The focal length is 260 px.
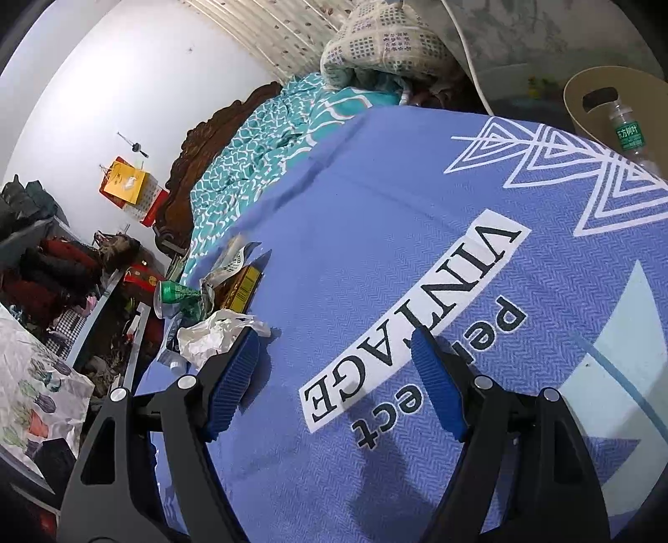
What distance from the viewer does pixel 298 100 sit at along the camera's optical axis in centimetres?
152.4

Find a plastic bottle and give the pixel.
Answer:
(626,134)

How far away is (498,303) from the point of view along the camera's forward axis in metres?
0.105

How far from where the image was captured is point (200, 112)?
1.719 meters

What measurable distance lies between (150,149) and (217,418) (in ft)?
8.083

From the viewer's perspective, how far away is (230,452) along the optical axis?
16.7 centimetres

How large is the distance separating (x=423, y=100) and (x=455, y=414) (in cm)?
52.3

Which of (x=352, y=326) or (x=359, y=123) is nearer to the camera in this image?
(x=352, y=326)

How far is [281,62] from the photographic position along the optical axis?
165.6 cm

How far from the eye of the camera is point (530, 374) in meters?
0.076

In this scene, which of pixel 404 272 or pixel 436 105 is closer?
pixel 404 272

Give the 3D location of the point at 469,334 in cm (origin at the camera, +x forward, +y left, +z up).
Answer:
(10.8, -6.5, -3.2)

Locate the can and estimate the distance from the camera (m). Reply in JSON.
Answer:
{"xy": [175, 297], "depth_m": 0.301}

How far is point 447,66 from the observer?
0.354 metres

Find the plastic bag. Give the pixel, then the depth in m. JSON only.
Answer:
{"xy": [209, 338], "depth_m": 0.192}

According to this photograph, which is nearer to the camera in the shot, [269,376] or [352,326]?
[352,326]

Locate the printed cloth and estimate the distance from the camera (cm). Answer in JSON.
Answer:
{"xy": [375, 292], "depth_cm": 16.8}

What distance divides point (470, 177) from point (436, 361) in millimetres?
142

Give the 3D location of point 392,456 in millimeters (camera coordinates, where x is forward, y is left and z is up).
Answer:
(96, -28, -89)

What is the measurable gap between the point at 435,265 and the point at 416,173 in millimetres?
110

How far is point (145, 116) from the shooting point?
149.2 cm

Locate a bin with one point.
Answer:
[601,100]
